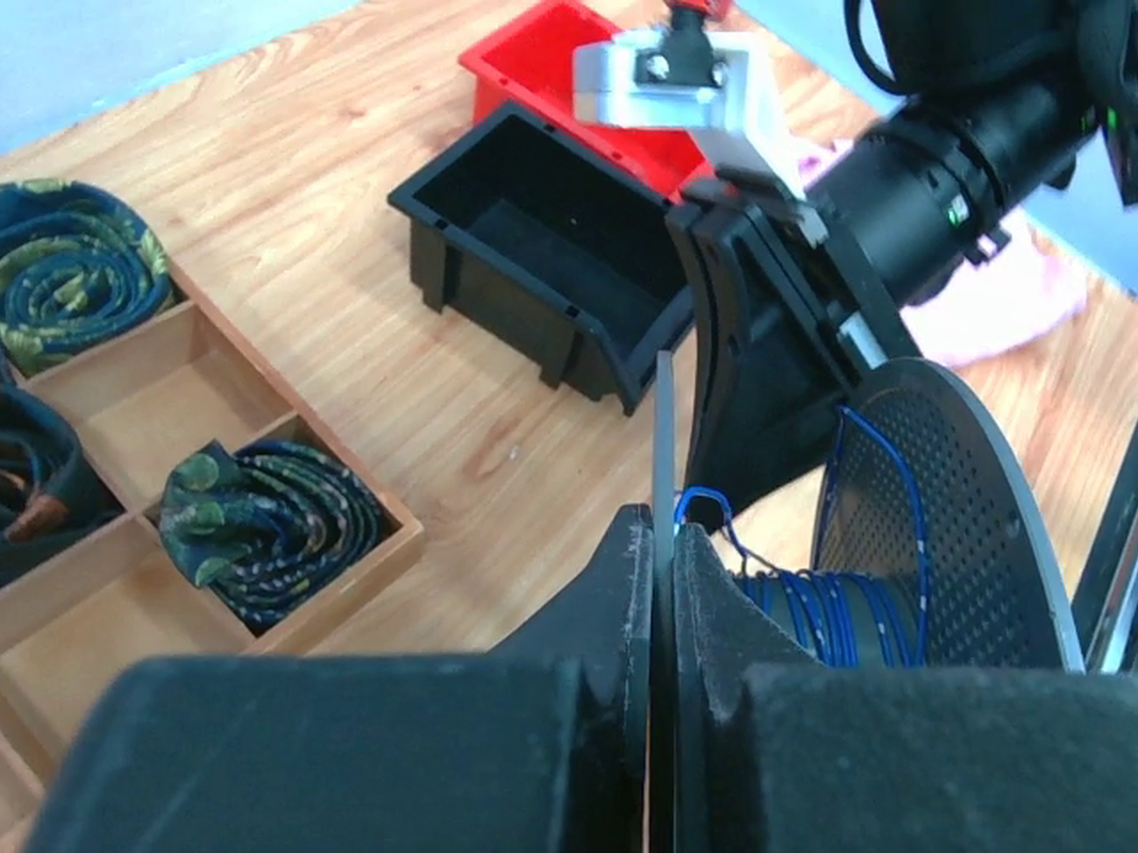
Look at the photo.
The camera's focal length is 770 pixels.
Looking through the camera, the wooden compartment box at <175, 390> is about 0.42 metres away.
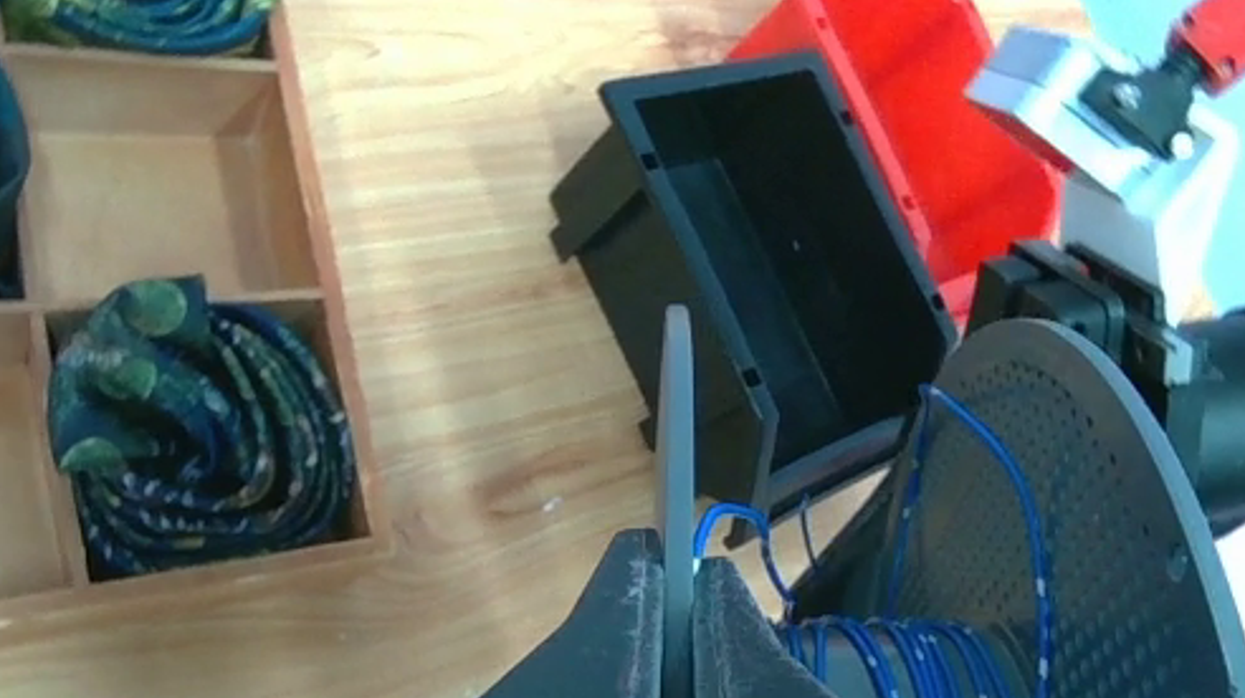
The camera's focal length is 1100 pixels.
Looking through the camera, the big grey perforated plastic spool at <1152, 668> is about 0.14 metres away.
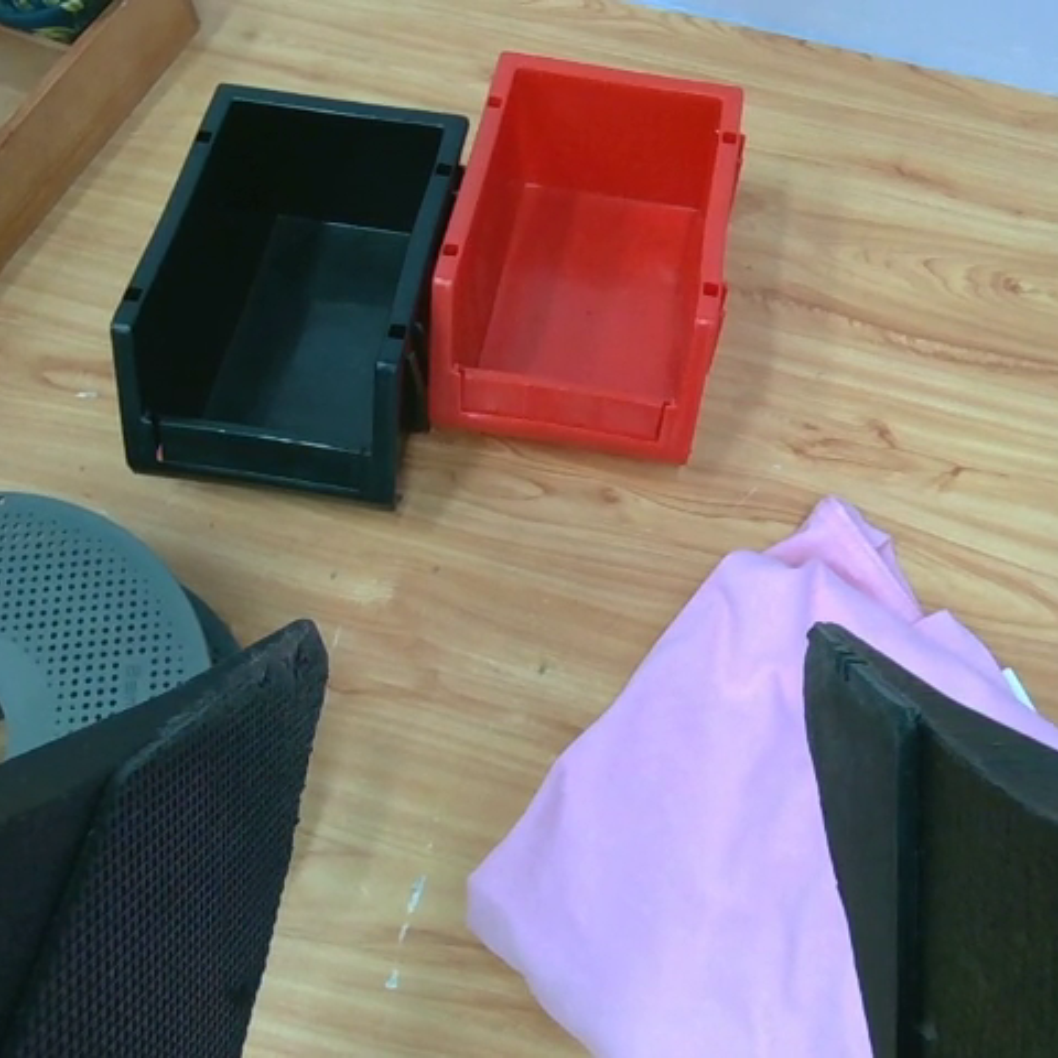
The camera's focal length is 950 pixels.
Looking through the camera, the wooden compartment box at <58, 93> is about 0.48 metres away.
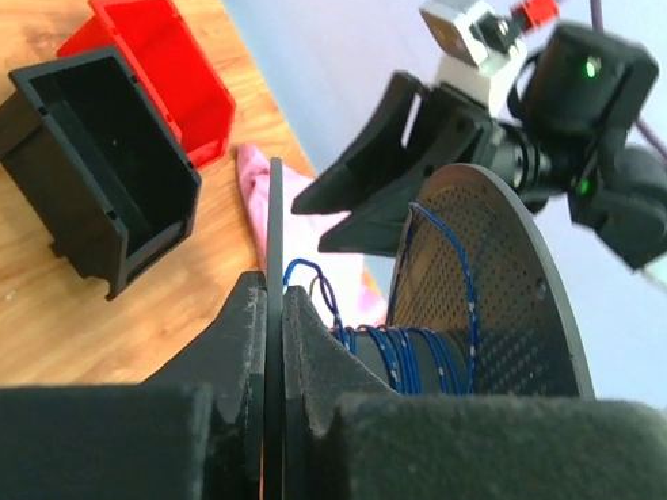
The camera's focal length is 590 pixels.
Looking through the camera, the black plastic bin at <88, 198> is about 0.43 metres away.
